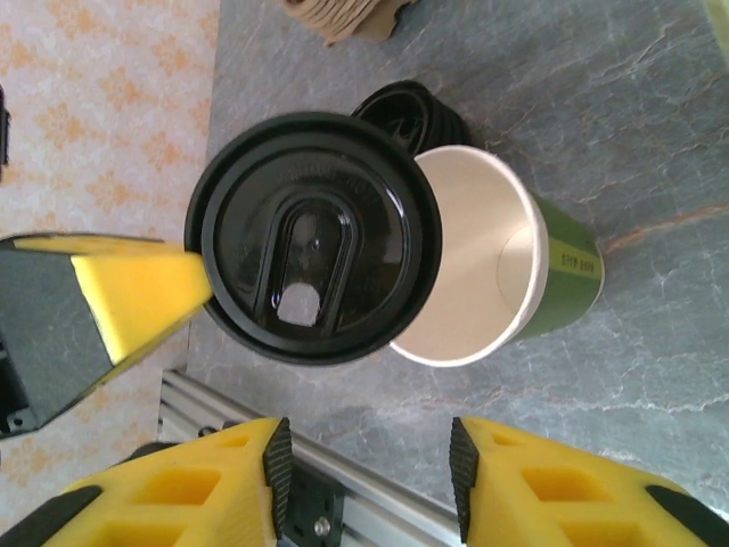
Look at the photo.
**A puck slides from the cup horizontally toward the right border of the image. Will it go over the image's central vertical line?**
No

**Which direction, left or right as seen in the image, should the round black lid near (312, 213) be nudged to get it closer to the cup?**
Right

**Of the statements the cup is nearer or the round black lid is nearer, regarding closeness to the lens, which one is an error?**
The cup is nearer

**In a re-render with exponential distance fog, which would show stronger contrast, the cup or the round black lid?**
The round black lid

